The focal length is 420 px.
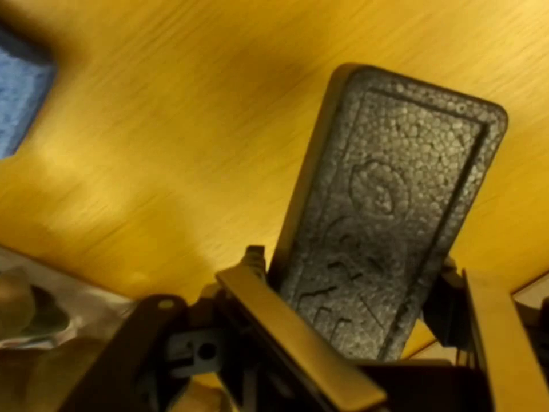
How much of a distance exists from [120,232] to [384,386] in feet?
0.68

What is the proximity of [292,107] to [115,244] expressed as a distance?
141 millimetres

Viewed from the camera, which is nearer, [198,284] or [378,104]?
[378,104]

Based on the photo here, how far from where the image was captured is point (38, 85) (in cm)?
18.4

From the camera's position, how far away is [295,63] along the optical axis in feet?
0.65

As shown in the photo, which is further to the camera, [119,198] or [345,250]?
[119,198]

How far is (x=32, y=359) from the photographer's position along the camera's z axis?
0.805 feet

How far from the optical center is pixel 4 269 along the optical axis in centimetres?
26.1

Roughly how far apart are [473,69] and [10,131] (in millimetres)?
221

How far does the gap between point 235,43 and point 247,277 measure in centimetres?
11.8

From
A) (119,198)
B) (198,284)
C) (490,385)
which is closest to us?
(490,385)

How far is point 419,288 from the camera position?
137 mm

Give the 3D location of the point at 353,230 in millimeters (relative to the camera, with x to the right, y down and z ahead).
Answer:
(24, 7, 130)

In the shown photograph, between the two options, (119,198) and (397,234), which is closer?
(397,234)

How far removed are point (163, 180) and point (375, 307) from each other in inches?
5.67

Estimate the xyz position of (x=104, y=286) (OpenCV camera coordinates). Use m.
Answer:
(-0.116, 0.056, 0.284)

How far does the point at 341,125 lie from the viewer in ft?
0.39

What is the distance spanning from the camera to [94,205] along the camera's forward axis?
0.24 meters

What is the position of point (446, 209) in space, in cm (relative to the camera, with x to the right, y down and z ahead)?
(5.2, 0.1, 12.9)

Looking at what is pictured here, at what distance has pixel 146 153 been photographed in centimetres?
22.5

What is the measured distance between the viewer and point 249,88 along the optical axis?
8.05 inches

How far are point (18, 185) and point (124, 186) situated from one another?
0.201 feet

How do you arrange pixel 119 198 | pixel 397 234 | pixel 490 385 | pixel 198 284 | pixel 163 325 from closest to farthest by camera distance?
1. pixel 490 385
2. pixel 163 325
3. pixel 397 234
4. pixel 119 198
5. pixel 198 284
